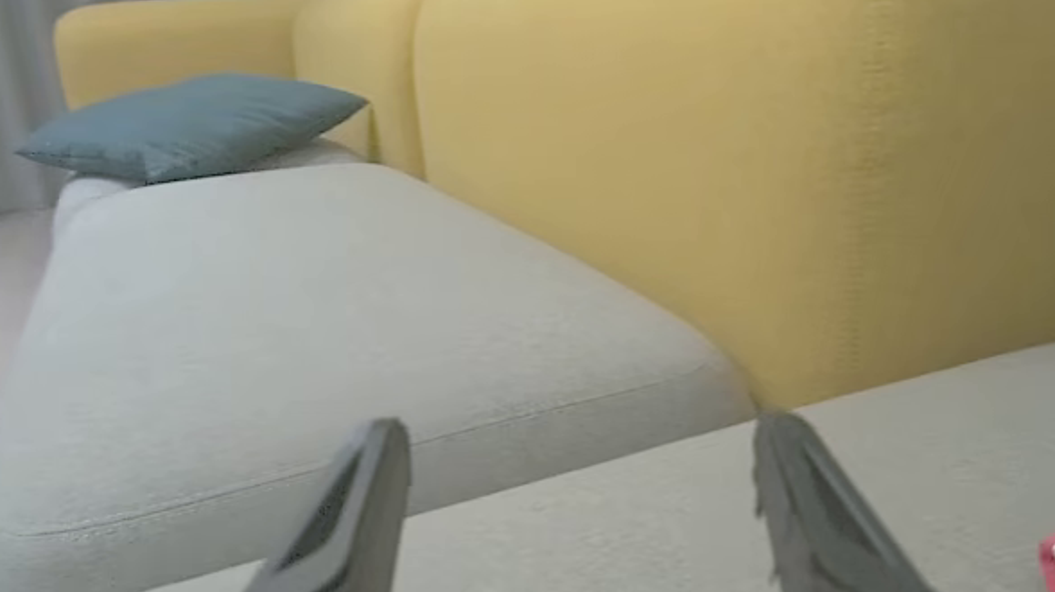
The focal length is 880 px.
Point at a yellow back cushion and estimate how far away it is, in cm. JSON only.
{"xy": [779, 97], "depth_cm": 65.4}
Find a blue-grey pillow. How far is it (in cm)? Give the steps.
Location: (196, 128)
Endpoints: (33, 161), (359, 96)
Span in the image = sqrt((359 - 33)^2 + (161 - 96)^2) = 332 px
Actual span ≈ 60.7 cm
Distance from the camera = focal length * actual span / span in the image = 880 * 60.7 / 332 = 160.9 cm
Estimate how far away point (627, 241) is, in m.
0.906
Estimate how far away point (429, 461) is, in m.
0.575
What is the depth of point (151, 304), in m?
0.789
